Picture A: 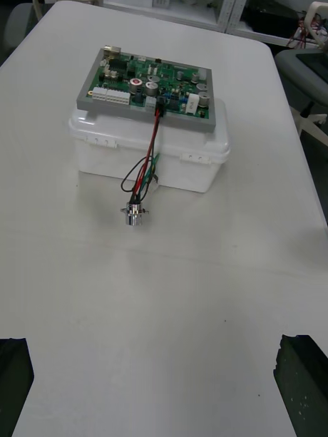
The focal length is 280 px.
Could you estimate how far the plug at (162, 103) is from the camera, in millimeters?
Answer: 377 millimetres
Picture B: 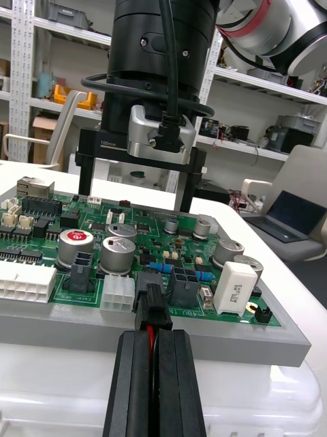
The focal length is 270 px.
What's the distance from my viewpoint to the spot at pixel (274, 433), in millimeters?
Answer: 138 millimetres
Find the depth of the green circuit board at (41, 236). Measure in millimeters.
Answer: 169 millimetres
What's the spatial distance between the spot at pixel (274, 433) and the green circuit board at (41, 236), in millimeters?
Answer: 171 millimetres
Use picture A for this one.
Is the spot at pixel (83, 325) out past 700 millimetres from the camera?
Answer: no
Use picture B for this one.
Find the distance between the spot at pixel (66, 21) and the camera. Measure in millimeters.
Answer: 2020 millimetres
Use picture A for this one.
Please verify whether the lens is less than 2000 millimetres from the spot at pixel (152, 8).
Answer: no
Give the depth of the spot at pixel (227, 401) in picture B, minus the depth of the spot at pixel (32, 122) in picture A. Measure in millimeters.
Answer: -418 millimetres
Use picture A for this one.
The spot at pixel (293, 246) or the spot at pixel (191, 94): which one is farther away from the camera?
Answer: the spot at pixel (293, 246)
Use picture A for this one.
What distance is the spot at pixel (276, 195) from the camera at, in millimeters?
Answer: 549 millimetres
